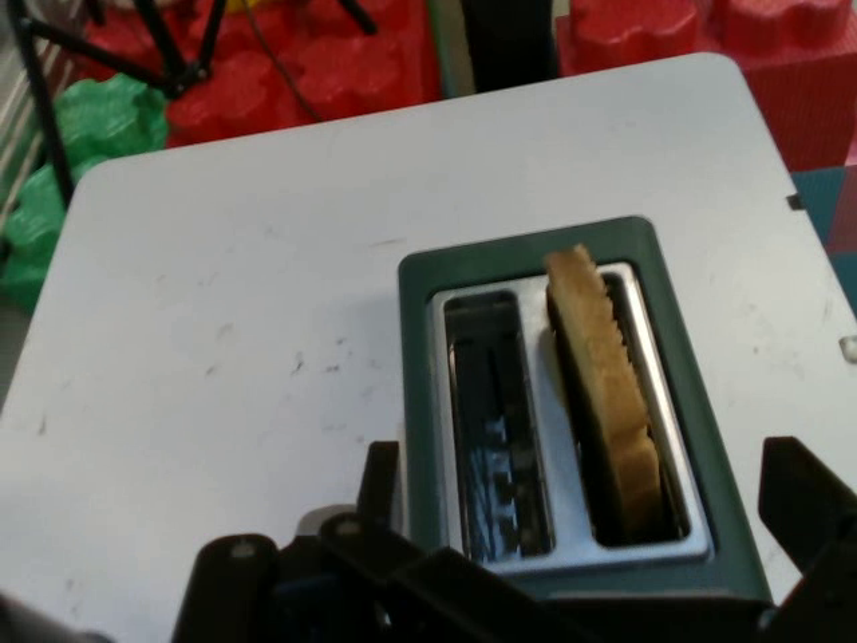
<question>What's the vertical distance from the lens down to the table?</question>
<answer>45.1 cm</answer>
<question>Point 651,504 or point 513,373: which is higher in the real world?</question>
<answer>Point 651,504</answer>
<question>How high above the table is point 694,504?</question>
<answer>16.0 cm</answer>
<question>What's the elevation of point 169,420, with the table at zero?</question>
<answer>0.0 cm</answer>
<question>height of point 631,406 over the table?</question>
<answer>20.0 cm</answer>
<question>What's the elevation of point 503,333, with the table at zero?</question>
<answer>12.9 cm</answer>
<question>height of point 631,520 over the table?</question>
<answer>14.5 cm</answer>
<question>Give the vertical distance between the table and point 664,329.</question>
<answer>16.0 cm</answer>
